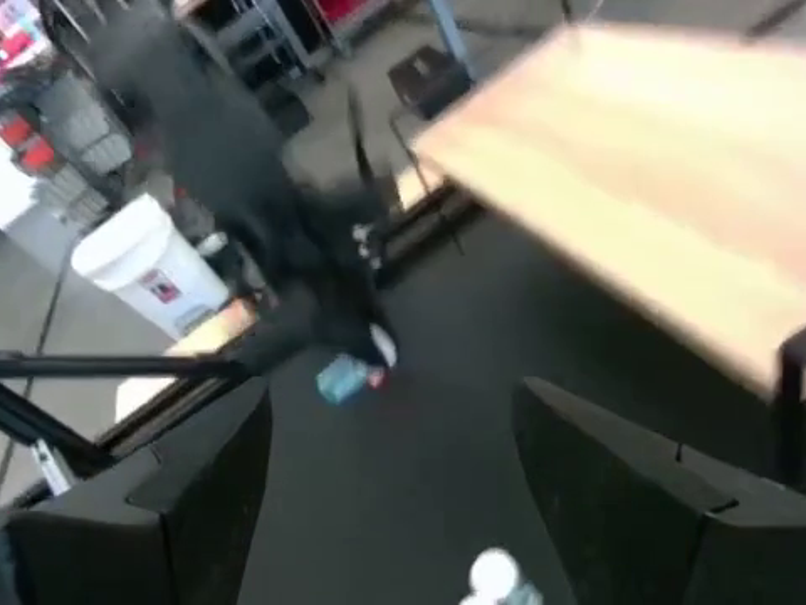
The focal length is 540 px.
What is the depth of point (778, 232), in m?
0.26
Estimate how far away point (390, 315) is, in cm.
60.9
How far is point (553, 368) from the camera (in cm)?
45.3
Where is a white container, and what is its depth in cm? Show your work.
Position in the image: (131, 257)
Opposite edges: (121, 298), (188, 244)
Apparent span = sqrt((188 - 121)**2 + (298 - 244)**2) = 86 px
True span ~ 38.3 cm
Distance from the camera = focal length * true span / apparent span = 540 * 38.3 / 86 = 240.5 cm
